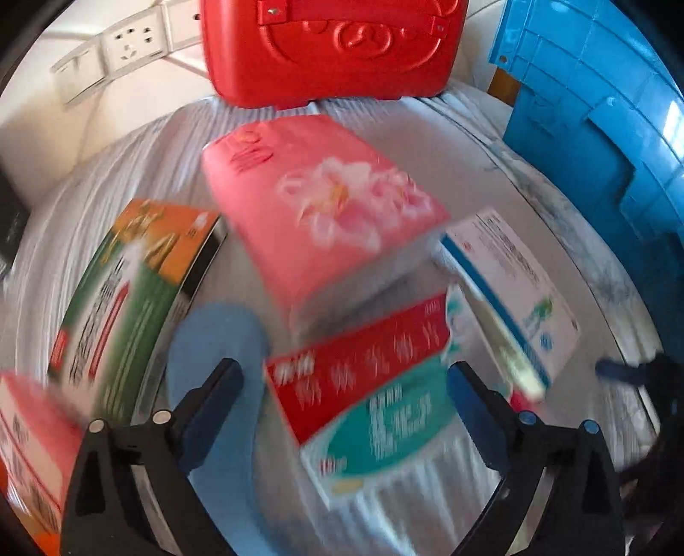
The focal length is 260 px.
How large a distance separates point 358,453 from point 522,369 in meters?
0.10

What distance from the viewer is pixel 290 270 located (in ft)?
0.28

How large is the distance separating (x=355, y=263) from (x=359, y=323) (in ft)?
0.17

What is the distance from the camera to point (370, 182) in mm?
107

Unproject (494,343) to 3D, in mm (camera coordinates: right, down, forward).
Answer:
(88, 31, 129)

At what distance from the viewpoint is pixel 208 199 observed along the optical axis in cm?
16.7

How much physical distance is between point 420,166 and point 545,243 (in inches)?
5.21

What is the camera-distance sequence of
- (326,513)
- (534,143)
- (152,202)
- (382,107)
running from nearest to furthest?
(326,513) < (152,202) < (534,143) < (382,107)

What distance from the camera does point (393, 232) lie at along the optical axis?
0.10 metres

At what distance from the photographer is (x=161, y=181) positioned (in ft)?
0.57

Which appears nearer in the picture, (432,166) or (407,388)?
(407,388)

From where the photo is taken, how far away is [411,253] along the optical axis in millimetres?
114

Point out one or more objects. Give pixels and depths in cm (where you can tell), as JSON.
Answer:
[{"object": "striped pale cloth", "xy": [141, 154], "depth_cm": 19.4}, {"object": "white wall", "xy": [39, 124]}]

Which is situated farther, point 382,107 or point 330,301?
point 382,107

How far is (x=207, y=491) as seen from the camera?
83mm

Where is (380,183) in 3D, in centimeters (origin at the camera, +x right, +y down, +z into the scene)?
(1.7, -4.6, 10.8)

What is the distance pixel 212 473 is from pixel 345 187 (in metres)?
0.14

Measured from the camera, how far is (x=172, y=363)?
109 millimetres
